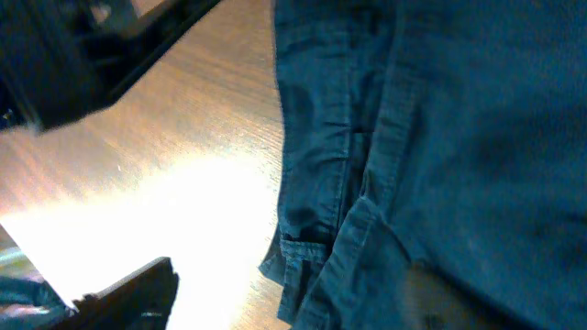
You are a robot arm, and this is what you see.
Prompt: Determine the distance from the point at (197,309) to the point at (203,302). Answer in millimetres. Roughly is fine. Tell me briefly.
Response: 14 millimetres or so.

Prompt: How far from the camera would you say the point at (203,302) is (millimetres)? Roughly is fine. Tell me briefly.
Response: 282 millimetres.

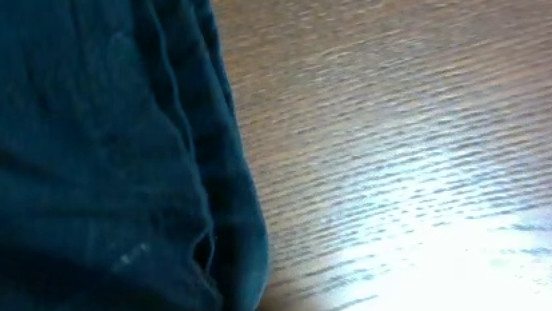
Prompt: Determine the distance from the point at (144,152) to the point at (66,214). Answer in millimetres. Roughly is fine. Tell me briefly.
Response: 36 millimetres or so.

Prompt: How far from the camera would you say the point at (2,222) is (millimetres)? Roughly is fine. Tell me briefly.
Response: 139 millimetres.

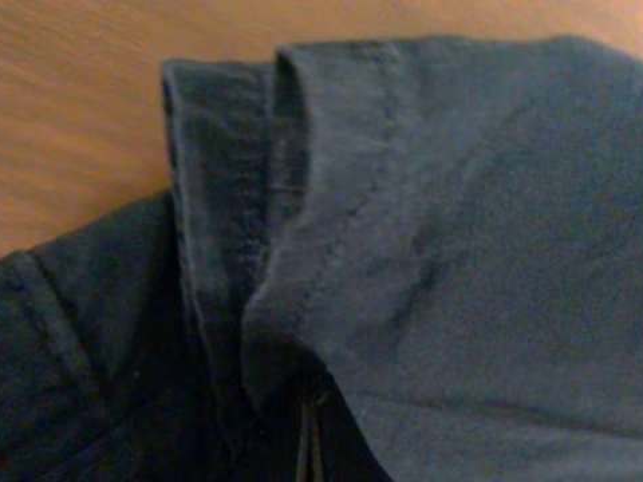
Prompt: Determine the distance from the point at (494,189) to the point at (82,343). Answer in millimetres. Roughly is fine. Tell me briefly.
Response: 137 millimetres or so.

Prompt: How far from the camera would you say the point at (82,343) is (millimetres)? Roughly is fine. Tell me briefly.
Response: 98 millimetres.

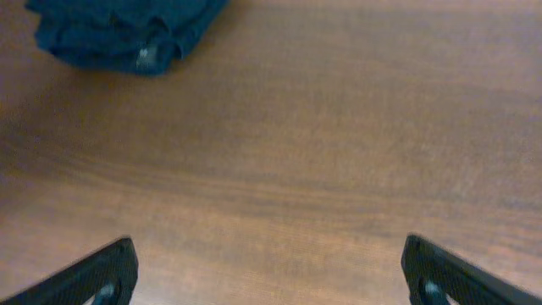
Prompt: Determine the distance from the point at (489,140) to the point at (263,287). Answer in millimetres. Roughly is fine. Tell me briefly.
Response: 261 millimetres or so.

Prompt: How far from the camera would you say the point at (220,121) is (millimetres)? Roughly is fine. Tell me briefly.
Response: 314 millimetres.

